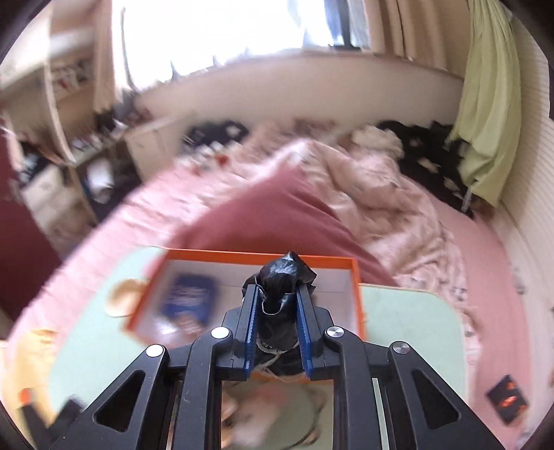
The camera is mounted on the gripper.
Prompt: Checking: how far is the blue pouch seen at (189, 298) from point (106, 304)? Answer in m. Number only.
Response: 0.194

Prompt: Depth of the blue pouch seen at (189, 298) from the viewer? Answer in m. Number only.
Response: 0.244

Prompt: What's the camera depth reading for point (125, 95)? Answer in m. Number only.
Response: 1.355

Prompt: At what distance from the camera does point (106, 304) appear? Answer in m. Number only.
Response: 0.270

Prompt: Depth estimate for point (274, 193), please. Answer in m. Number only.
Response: 0.399

